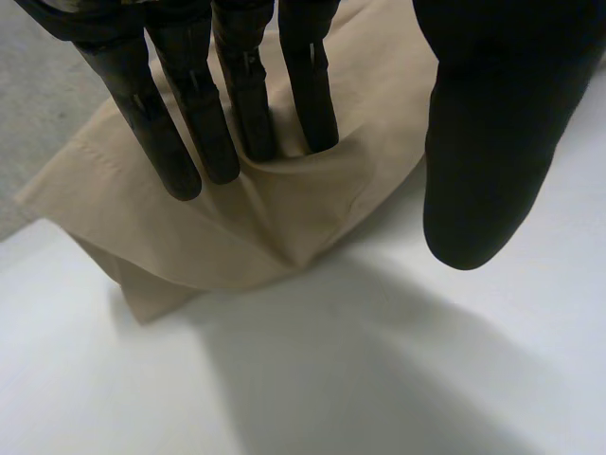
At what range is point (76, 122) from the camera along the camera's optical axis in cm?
52.5

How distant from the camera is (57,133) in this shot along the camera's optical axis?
51.8 centimetres

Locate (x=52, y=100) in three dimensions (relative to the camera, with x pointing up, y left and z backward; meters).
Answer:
(0.179, 0.344, -0.503)

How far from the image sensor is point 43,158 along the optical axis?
0.519 meters

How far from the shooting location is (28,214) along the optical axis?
1.735 ft

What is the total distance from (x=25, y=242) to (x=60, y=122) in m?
0.171

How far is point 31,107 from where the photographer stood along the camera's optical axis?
0.495 m

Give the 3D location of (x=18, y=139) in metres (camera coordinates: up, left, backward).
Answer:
(0.123, 0.386, -0.498)

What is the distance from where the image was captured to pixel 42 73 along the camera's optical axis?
1.606 feet

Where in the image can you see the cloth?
[238, 228]

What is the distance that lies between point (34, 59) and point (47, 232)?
22.7 cm

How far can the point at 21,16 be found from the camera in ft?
1.521

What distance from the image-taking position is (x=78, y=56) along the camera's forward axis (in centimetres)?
50.4
